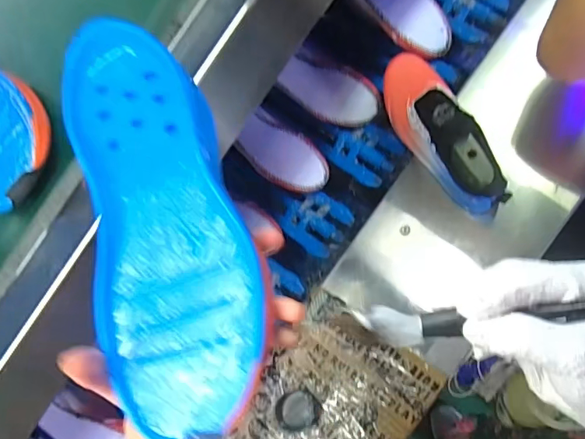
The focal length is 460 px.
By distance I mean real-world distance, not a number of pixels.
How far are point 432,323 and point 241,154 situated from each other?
544 millimetres

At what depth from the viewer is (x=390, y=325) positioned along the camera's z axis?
268 mm

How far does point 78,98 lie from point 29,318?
179 mm

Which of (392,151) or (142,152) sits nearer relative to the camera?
(142,152)

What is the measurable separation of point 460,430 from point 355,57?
65.0 centimetres

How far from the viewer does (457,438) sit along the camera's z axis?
2.327ft

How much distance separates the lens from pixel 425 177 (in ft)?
2.19

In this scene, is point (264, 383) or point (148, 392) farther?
point (264, 383)

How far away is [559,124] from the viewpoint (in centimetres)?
61.4

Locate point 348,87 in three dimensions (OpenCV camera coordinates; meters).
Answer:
(0.093, -0.200, 0.743)

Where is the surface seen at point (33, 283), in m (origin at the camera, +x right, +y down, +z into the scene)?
(-0.201, 0.054, 0.398)

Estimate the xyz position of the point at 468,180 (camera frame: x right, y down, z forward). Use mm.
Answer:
(229, -50, 578)

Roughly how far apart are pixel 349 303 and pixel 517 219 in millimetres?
271

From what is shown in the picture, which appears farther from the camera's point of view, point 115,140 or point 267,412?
point 267,412

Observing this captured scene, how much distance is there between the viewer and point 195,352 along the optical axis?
278mm

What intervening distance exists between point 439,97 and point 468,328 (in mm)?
468

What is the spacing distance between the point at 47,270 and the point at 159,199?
0.15m

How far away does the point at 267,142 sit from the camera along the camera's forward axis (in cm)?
76.0

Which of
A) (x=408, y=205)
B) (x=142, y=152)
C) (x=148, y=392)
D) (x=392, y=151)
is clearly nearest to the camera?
(x=148, y=392)

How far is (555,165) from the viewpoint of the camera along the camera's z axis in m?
0.62

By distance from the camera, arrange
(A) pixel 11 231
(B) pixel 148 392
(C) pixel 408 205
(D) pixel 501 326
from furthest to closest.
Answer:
(C) pixel 408 205, (A) pixel 11 231, (B) pixel 148 392, (D) pixel 501 326

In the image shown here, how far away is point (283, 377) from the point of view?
682 millimetres

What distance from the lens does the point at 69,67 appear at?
1.068 feet
